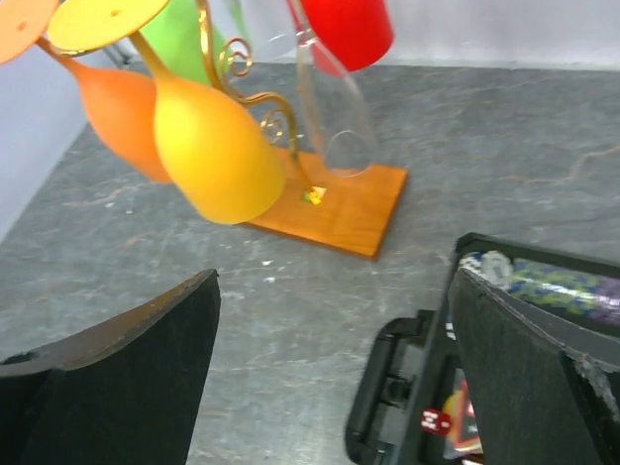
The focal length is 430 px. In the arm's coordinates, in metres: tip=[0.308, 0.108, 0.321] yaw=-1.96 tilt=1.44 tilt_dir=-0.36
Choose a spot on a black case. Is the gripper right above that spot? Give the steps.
Black case: pixel (406, 386)
Where the gripper would land: (422, 402)
Gap right in the image ~ -0.015 m
Gap up in the image ~ 0.019 m
Image right, in the arm's axes = (cos(yaw), sin(yaw)) = (cos(-1.96), sin(-1.96)) = (-0.379, -0.925)
Image up, in the arm's axes = (-sin(yaw), cos(yaw)) = (0.925, -0.379)
Move = gap right * image right + gap up * image up = -0.015 * (-0.379, -0.925) + 0.019 * (0.925, -0.379) = (0.023, 0.007) m
New position = tip + move = (0.308, 0.108) + (0.023, 0.007) = (0.331, 0.115) m
Distance to move = sqrt(0.023**2 + 0.007**2) = 0.024 m
Lined up (within 0.02 m)? 0.024 >= 0.02, so no
